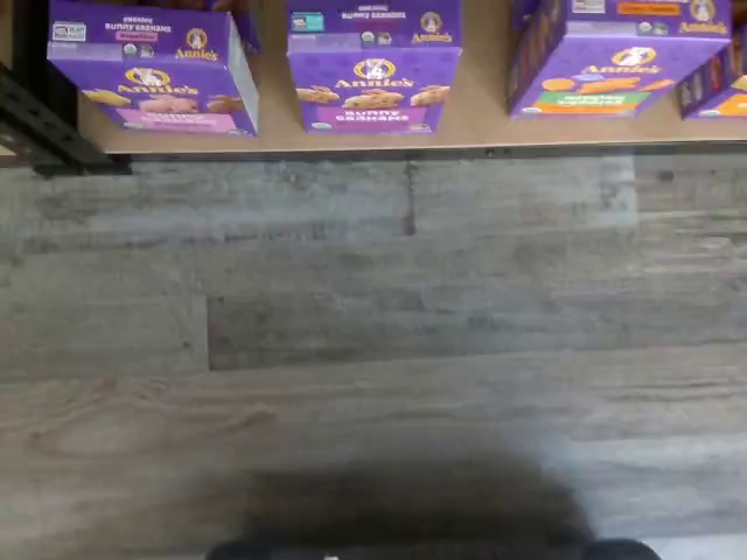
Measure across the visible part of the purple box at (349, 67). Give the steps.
Physical span ~ 13.7 cm
Edges: (291, 67), (456, 67)
Span in pixels = 456 - 291 = 165 px
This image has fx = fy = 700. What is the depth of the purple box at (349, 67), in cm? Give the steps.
Distance from the camera = focal length * physical span / span in pixels = 700 * 13.7 / 165 = 58.1 cm
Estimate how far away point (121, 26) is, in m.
0.544
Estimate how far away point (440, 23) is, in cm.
55.9
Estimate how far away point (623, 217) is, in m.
0.828
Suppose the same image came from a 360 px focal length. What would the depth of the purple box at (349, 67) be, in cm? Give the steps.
Distance from the camera = focal length * physical span / span in pixels = 360 * 13.7 / 165 = 29.9 cm
